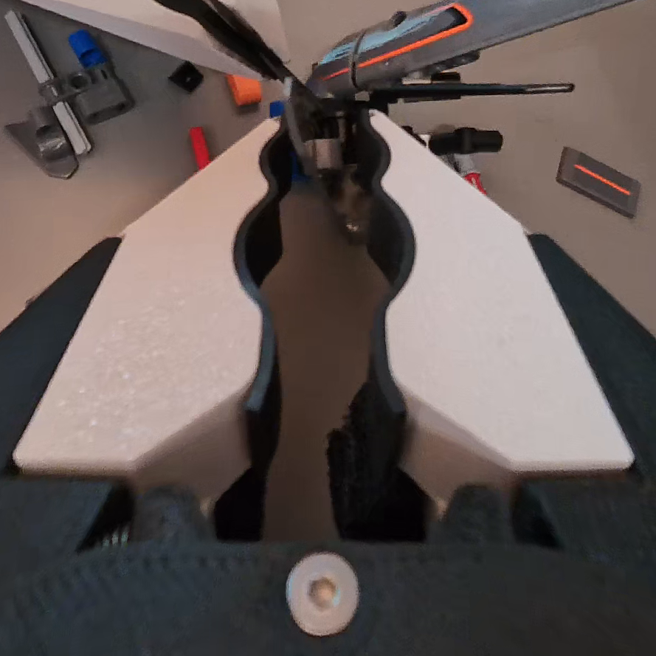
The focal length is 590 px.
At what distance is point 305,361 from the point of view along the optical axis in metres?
0.183

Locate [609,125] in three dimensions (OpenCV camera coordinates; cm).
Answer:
(11.6, -8.4, 23.0)

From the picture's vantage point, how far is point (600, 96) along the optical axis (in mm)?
233

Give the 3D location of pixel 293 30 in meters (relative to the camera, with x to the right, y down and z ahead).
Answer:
(-0.013, -0.112, 0.203)

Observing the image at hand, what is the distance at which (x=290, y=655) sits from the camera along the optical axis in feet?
0.175

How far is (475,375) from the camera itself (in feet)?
0.247

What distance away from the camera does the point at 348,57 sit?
0.516ft

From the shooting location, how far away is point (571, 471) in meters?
0.068

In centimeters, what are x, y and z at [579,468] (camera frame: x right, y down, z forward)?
(2.7, 1.3, 6.8)

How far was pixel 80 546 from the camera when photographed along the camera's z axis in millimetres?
63

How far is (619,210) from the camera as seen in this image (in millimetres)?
220

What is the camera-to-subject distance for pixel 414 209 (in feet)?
0.321
